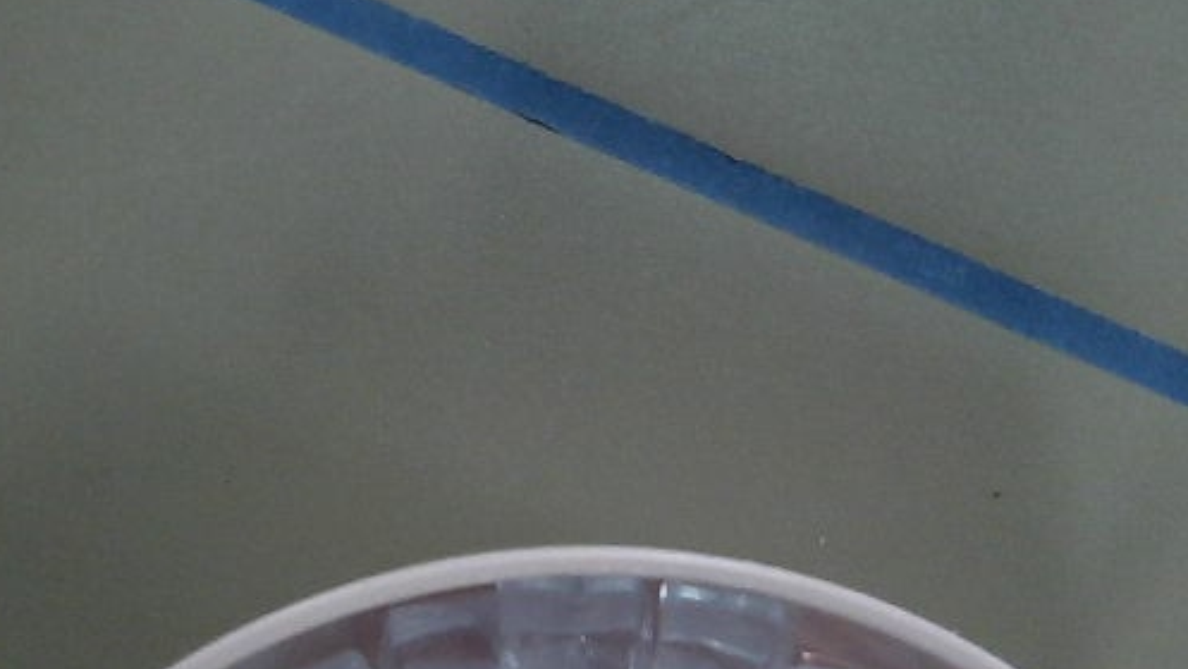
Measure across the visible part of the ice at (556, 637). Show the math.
True span ≈ 2.5 cm
Endpoints: (501, 636), (650, 640)
Span in pixels = √((650 - 501)² + (640 - 636)²) = 149 px
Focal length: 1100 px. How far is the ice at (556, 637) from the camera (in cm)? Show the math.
Distance = focal length × true span / span in pixels = 1100 × 2.5 / 149 = 18.5 cm
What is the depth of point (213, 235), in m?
0.234
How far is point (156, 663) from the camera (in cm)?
24.6
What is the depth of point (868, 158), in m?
0.230
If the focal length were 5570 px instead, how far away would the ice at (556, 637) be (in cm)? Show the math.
Distance = focal length × true span / span in pixels = 5570 × 2.5 / 149 = 93.5 cm
